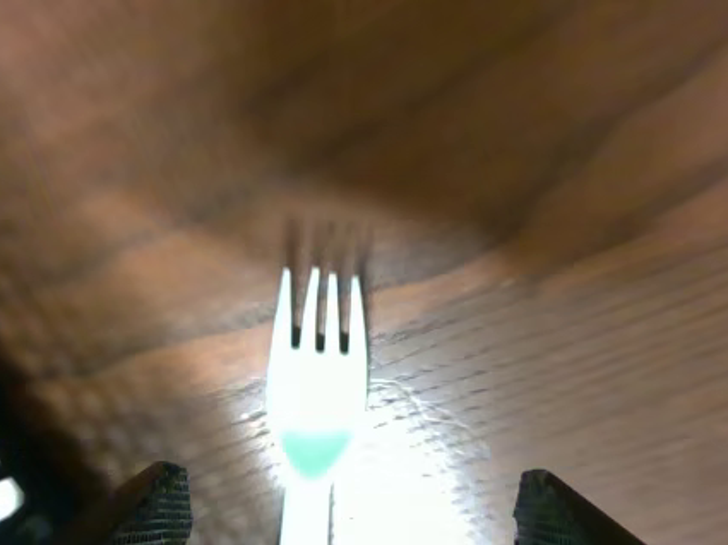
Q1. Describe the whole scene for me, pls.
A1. A pale fork lies on a brown wood-grain surface with its tines pointing toward the top of the image. Dark gripper tips poke in at the bottom on either side, and there's a bright glare near the fork. A dark, blurry object sits at the lower left edge.

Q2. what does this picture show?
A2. A wrist-camera view of a fork on a wood-grain surface, with dark gripper fingertips at the bottom edge.

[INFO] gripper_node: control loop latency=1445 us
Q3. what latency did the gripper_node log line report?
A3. 1445 us

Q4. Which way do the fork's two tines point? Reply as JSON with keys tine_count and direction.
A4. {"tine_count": 4, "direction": "toward the top of the image"}

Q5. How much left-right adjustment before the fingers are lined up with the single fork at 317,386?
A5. left by 0.8 cm

